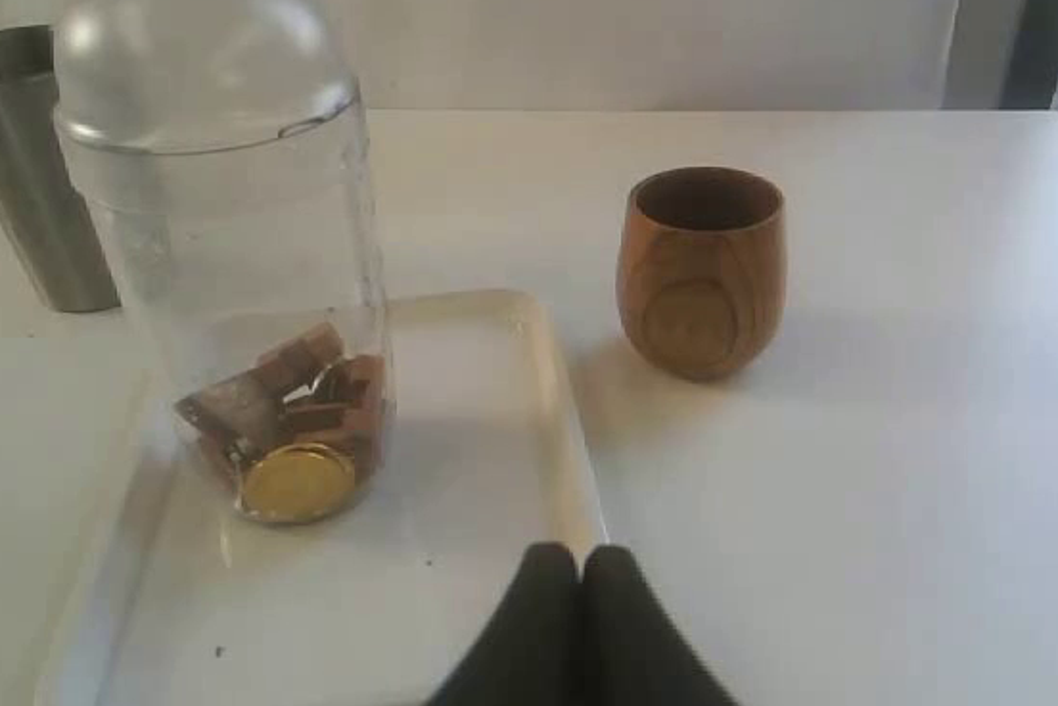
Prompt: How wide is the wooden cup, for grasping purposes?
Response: 7.8 cm

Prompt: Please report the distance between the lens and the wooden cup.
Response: 41.1 cm

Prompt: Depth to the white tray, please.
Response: 33.9 cm

